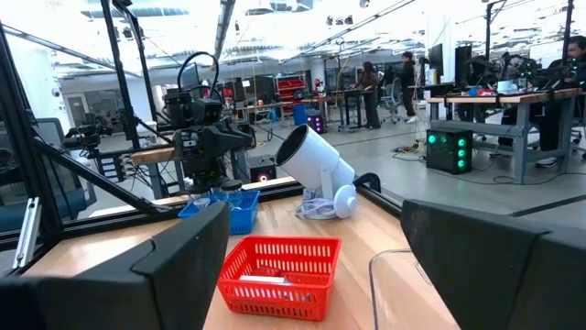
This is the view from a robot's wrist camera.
pixel (430, 159) camera depth (metres) ... 3.66
depth at pixel (98, 261) (metres) ... 0.56
pixel (437, 202) distance from lens (metres) ... 2.73
farthest of pixel (548, 49) and pixel (73, 225) ... pixel (548, 49)
pixel (542, 216) camera distance (metres) ... 2.26
